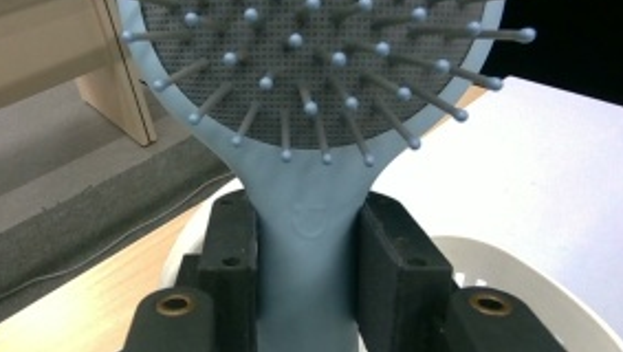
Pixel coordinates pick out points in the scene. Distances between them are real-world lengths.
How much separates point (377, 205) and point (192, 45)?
0.046 metres

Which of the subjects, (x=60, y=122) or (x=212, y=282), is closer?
(x=212, y=282)

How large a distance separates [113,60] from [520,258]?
4.969 feet

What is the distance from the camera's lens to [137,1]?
0.077 meters

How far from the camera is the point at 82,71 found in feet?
4.637

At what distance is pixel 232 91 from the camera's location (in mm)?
82

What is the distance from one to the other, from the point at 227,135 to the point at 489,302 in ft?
0.164

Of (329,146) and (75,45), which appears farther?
(75,45)

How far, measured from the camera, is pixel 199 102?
0.271ft

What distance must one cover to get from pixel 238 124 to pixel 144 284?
11.34 inches

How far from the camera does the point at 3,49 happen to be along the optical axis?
1230mm

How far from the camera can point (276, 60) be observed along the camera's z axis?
0.266 ft

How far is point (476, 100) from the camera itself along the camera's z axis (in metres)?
0.464

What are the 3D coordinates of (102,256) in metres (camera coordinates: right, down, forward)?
(-0.578, 0.222, 1.260)

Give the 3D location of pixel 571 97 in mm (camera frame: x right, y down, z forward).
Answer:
(231, -70, 455)

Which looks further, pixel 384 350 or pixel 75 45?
pixel 75 45

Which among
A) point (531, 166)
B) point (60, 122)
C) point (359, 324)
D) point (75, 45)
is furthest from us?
point (60, 122)

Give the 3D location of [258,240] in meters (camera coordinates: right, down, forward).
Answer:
(-0.010, 0.013, 0.091)

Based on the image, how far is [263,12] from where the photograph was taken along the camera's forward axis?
0.078 metres

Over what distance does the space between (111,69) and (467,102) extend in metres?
1.362

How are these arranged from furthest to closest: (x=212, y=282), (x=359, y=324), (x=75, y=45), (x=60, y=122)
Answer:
1. (x=60, y=122)
2. (x=75, y=45)
3. (x=359, y=324)
4. (x=212, y=282)

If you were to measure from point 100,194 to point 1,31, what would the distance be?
53.7cm

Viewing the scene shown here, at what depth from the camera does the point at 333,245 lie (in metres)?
0.091
